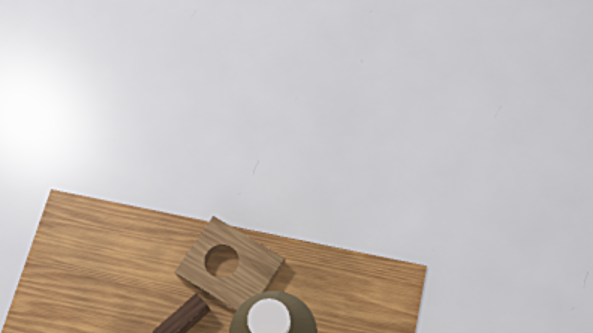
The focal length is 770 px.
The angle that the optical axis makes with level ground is 67 deg.
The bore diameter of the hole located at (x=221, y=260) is 3.3 cm.
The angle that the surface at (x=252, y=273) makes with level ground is 0 deg.
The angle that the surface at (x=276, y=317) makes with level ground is 0 deg.
